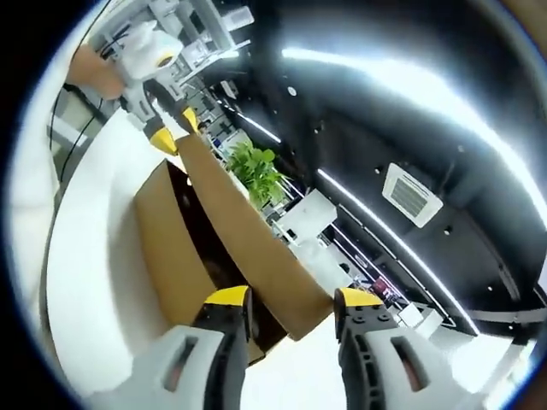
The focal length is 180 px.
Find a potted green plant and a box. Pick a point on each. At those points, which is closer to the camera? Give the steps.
Potted green plant: at (249, 162), depth ~ 77.1 cm
Box: at (194, 260), depth ~ 14.7 cm
Compare the depths: 14.7 < 77.1
Answer: box
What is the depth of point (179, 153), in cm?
21.0
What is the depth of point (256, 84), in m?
3.688
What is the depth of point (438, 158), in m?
1.560
